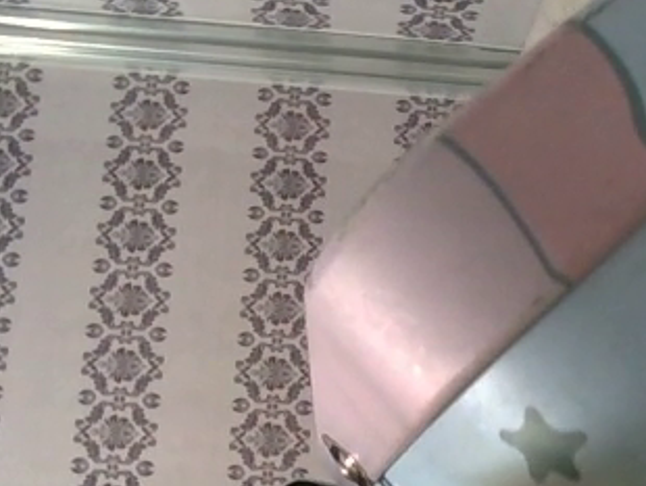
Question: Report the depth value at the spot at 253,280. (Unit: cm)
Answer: 76.9

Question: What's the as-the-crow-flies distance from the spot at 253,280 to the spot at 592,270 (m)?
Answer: 0.711

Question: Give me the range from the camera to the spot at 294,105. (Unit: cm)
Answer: 81.9

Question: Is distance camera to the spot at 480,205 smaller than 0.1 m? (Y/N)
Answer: Y

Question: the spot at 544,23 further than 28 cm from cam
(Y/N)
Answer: Y

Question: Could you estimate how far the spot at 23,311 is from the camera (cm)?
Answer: 76.2

